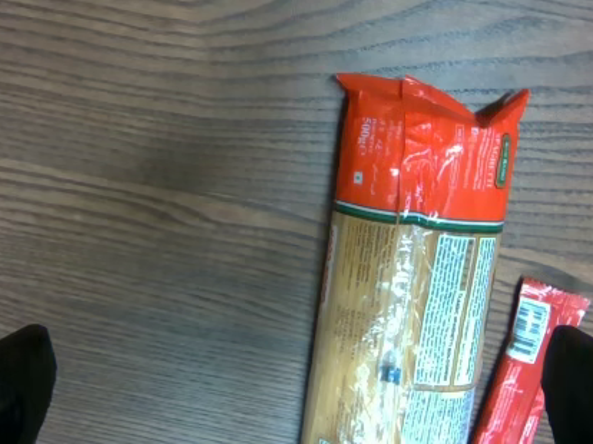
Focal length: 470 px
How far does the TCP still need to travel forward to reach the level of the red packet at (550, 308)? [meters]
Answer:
0.124
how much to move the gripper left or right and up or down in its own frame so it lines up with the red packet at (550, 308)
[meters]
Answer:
0.139 right, 0.095 down
